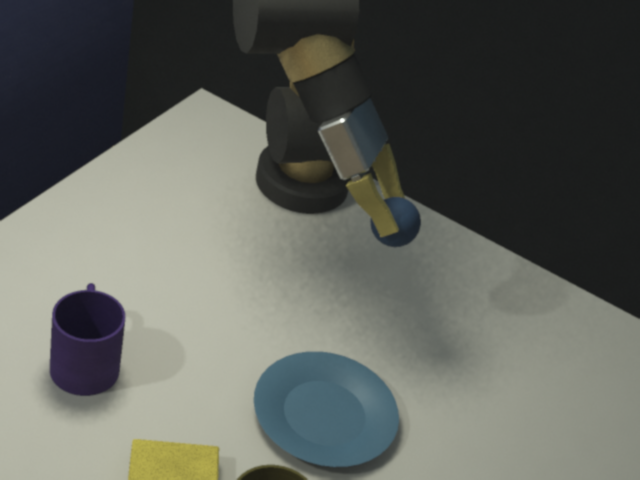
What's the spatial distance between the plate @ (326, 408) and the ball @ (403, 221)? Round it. Between the plate @ (326, 408) and the ball @ (403, 221), the distance is 0.2 meters.
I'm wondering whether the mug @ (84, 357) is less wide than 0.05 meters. No.
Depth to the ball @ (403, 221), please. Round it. The estimated depth of the ball @ (403, 221) from the camera is 1.2 meters.
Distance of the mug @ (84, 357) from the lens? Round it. The depth of the mug @ (84, 357) is 1.2 meters.
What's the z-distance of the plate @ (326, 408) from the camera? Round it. As far as I can tell, the plate @ (326, 408) is 1.3 meters from the camera.
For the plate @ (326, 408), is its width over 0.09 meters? Yes.
